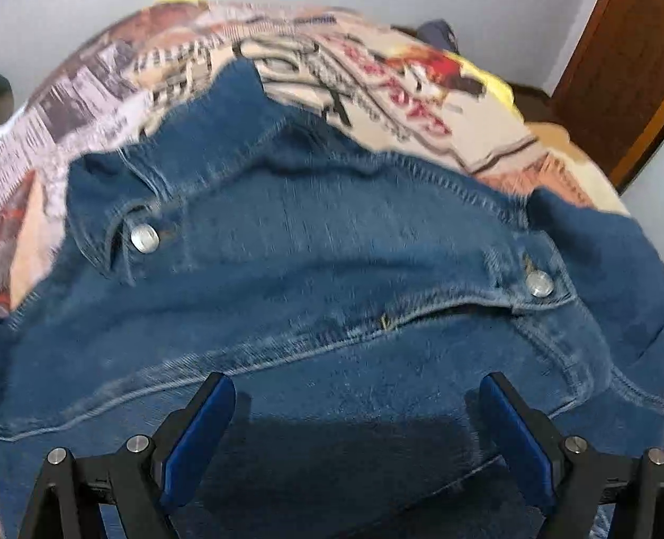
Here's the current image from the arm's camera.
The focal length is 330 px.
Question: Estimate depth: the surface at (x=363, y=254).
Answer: 18.4cm

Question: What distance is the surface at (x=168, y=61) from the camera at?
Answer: 35.3cm

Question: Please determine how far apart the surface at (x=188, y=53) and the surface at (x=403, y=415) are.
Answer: 48.6cm

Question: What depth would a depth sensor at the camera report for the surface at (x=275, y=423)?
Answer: 12.9cm

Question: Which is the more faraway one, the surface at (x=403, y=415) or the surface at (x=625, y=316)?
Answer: the surface at (x=625, y=316)

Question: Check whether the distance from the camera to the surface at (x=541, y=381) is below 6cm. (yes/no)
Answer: no

